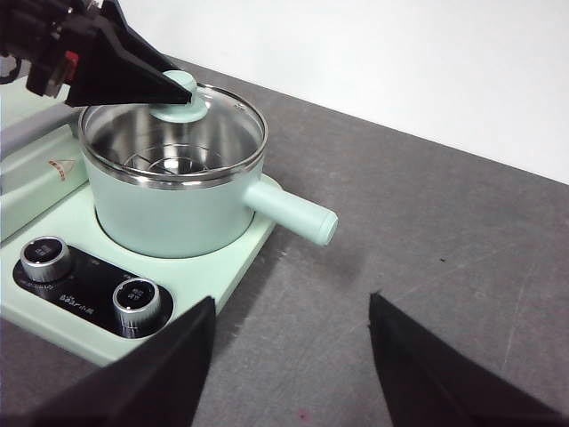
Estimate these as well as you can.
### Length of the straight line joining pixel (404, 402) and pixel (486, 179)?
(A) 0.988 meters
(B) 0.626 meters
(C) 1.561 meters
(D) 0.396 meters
(B) 0.626 meters

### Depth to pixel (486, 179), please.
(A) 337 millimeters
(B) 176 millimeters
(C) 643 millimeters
(C) 643 millimeters

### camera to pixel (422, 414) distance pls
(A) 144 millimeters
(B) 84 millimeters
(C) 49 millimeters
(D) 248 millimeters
(B) 84 millimeters

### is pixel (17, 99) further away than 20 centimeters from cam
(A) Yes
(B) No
(A) Yes

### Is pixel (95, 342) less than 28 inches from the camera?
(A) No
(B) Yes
(B) Yes

